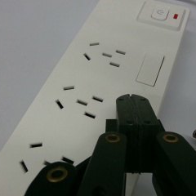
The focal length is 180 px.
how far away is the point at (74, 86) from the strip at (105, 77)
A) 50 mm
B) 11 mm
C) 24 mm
C) 24 mm
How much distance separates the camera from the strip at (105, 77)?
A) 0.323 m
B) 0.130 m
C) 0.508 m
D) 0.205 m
B) 0.130 m
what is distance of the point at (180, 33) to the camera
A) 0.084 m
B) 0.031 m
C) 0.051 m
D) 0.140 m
D) 0.140 m
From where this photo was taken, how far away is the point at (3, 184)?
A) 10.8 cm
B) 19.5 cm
A) 10.8 cm
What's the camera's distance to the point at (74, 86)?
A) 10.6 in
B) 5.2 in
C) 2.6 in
B) 5.2 in
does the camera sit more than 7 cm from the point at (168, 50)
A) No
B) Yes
B) Yes
